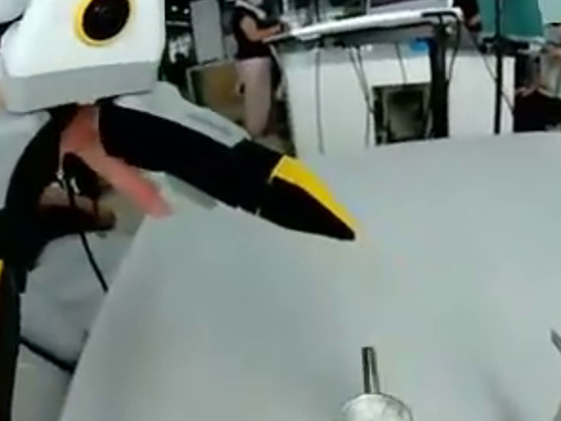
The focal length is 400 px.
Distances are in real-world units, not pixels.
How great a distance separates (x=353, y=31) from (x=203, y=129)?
0.430 metres

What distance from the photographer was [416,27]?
542 mm

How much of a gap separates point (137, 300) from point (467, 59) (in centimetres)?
199.5

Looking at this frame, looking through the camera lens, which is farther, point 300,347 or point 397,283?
point 397,283

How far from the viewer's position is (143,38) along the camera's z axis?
162mm

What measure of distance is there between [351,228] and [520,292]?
0.388 feet

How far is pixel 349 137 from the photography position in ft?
6.453

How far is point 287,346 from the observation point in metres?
0.207

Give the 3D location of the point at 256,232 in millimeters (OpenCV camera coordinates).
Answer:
(-20, 18, 338)

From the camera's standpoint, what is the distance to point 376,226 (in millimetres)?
311

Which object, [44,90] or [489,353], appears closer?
[44,90]

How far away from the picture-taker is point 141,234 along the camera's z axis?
0.386 meters

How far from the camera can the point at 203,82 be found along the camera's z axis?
15.607ft

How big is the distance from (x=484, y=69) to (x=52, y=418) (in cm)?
209.5

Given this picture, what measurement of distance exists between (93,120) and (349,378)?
179mm

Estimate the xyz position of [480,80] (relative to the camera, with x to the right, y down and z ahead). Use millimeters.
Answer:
(961, -691, 1780)

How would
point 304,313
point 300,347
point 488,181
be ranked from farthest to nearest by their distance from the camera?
point 488,181 → point 304,313 → point 300,347

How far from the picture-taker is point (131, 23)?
0.152m

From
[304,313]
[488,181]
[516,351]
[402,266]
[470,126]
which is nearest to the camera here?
[516,351]

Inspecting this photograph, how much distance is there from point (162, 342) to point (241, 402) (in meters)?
0.076

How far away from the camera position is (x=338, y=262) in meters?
0.271

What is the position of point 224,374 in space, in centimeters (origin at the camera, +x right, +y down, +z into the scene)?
(-3.1, 8.3, 19.6)

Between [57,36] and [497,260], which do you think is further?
[497,260]
